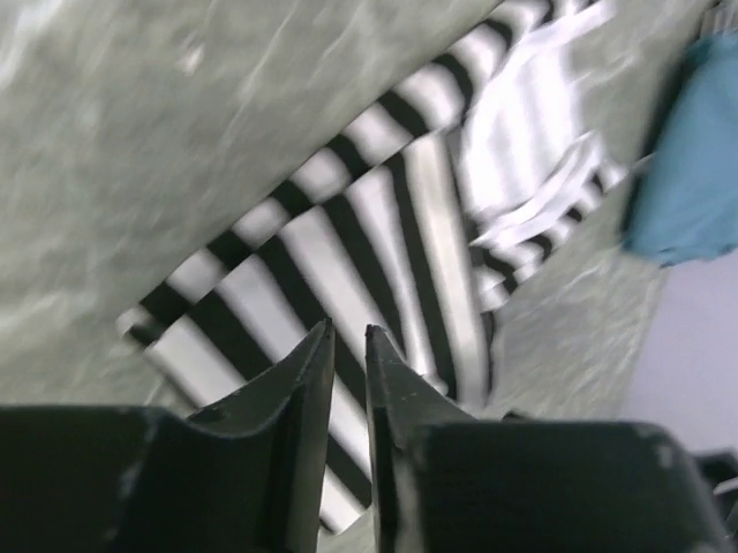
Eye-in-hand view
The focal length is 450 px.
A hand reaching in from which edge of the photo is less likely to knock the blue cloth @ (685, 212), right or left?
Answer:
left
Which side edge of the frame is the blue cloth @ (685, 212) farthest from: left or right?
Answer:
left
